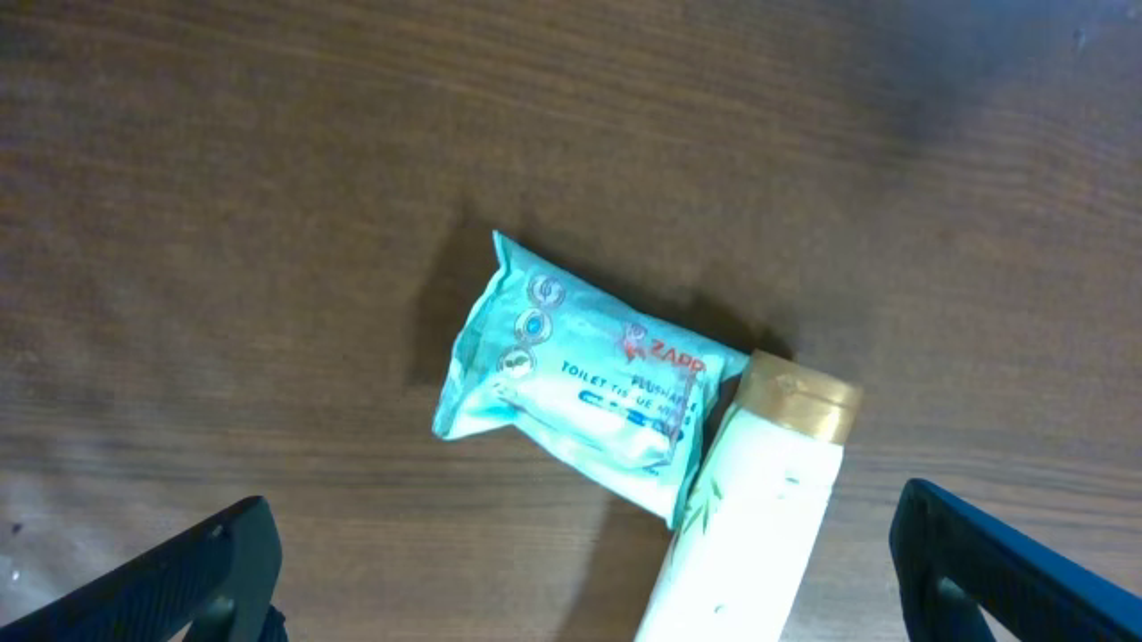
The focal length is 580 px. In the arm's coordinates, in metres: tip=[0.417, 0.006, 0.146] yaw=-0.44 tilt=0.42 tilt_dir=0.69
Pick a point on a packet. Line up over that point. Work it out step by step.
Packet: pixel (573, 368)
Going straight down, the gripper lands at: (505, 387)
Offset right in the picture: about 0.026 m
Offset up in the picture: about 0.007 m
Picture right, in the arm's axes = (cos(yaw), sin(yaw)) = (cos(-0.44), sin(-0.44)) = (0.905, -0.426)
Picture up, in the arm's axes = (-sin(yaw), cos(yaw)) = (0.426, 0.905)
Move = offset right * picture right + offset up * picture up = 0.026 * (0.905, -0.426) + 0.007 * (0.426, 0.905) = (0.027, -0.005) m
Goal = tip + move = (0.417, 0.006) + (0.027, -0.005) = (0.444, 0.001) m
Length of the move = sqrt(0.027^2 + (-0.005)^2) = 0.027 m
Lined up to begin with (within 0.02 m)? 0.027 >= 0.02, so no
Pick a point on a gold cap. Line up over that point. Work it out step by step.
Gold cap: pixel (787, 393)
Going straight down, the gripper lands at: (505, 387)
Offset right in the picture: about 0.114 m
Offset up in the picture: about -0.005 m
Picture right, in the arm's axes = (cos(yaw), sin(yaw)) = (cos(-0.44), sin(-0.44)) = (0.905, -0.426)
Picture up, in the arm's axes = (-sin(yaw), cos(yaw)) = (0.426, 0.905)
Move = offset right * picture right + offset up * picture up = 0.114 * (0.905, -0.426) + (-0.005) * (0.426, 0.905) = (0.101, -0.053) m
Goal = tip + move = (0.417, 0.006) + (0.101, -0.053) = (0.518, -0.047) m
Length of the move = sqrt(0.101^2 + (-0.053)^2) = 0.114 m
Lined up to begin with (within 0.02 m)? 0.114 >= 0.02, so no
